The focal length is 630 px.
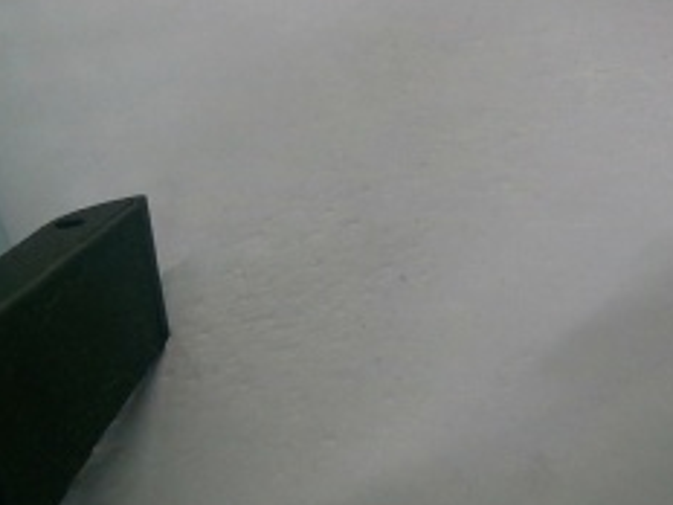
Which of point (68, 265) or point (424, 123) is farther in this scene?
point (424, 123)

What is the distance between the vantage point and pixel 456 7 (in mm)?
121

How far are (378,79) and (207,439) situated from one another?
0.068 meters

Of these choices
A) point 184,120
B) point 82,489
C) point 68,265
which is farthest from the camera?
point 184,120

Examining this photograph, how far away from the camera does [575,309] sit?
0.095 meters

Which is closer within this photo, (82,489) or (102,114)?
(82,489)

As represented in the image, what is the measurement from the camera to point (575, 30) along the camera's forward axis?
0.382 feet

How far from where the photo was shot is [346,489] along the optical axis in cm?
8.9

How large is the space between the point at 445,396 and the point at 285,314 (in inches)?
1.08

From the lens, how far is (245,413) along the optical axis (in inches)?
3.73

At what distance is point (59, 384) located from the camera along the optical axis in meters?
0.071

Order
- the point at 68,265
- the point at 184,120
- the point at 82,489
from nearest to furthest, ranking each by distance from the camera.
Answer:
the point at 68,265 < the point at 82,489 < the point at 184,120

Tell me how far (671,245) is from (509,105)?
37 mm

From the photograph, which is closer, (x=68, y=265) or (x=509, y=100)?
(x=68, y=265)

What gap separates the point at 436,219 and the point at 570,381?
3.3 centimetres

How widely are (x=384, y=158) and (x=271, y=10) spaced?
4.0cm

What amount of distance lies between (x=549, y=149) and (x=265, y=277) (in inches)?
2.10

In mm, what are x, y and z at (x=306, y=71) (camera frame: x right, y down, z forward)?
(-5, -34, 118)

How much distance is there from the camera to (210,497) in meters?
0.091

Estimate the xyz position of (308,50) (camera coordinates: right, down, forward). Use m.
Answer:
(-0.005, -0.038, 0.119)

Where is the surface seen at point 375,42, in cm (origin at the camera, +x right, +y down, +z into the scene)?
(0.8, -4.0, 11.9)

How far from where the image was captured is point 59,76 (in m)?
0.122

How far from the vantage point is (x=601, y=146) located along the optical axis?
10.6 cm
